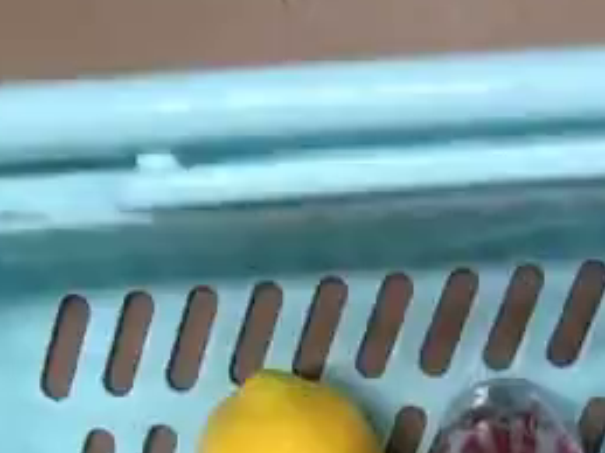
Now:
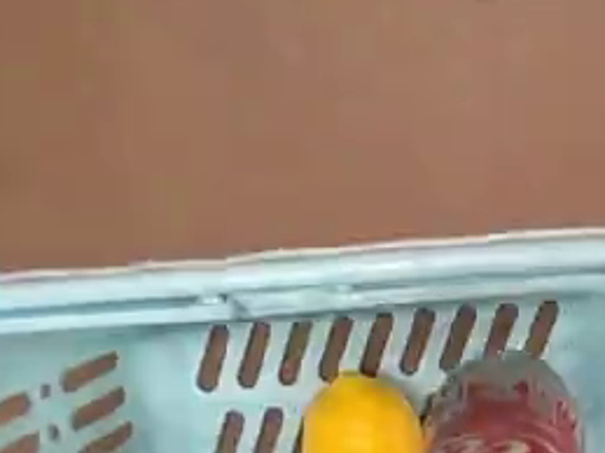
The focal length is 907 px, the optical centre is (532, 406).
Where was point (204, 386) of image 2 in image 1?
[52, 390]
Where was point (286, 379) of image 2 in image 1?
[178, 381]
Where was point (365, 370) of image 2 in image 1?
[302, 368]
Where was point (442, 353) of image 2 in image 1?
[423, 346]
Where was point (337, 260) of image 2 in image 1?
[123, 82]
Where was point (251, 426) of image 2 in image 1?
out of view
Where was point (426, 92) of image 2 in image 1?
out of view
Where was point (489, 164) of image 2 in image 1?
[504, 36]
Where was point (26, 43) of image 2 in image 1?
out of view
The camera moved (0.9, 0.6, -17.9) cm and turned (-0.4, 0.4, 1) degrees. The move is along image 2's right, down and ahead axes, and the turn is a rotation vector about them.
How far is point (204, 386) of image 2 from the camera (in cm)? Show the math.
In image 1: (52, 390)
Lens distortion: small
With the camera's turn undone = (52, 390) rotated by (0.4, -0.4, -1) degrees = (44, 392)
Disparity in x = 44 - 204 = -160 px
Pixels from centre = 44 - 532 = -488 px
Depth = (focal length * move right - pixels from centre * move ahead) / disparity = (907 * 0.9 - (-488) * (-17.9)) / (-160) = (816.3 - 8735.2) / (-160) = -7918.9 / (-160) = 49.5 cm
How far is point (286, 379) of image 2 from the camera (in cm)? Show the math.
In image 1: (178, 381)
Lens distortion: small
With the camera's turn undone = (178, 381) rotated by (0.4, -0.4, -1) degrees = (170, 381)
Disparity in x = 170 - 286 = -116 px
Pixels from centre = 170 - 532 = -362 px
Depth = (focal length * move right - pixels from centre * move ahead) / disparity = (907 * 0.9 - (-362) * (-17.9)) / (-116) = (816.3 - 6479.8) / (-116) = -5663.5 / (-116) = 48.8 cm
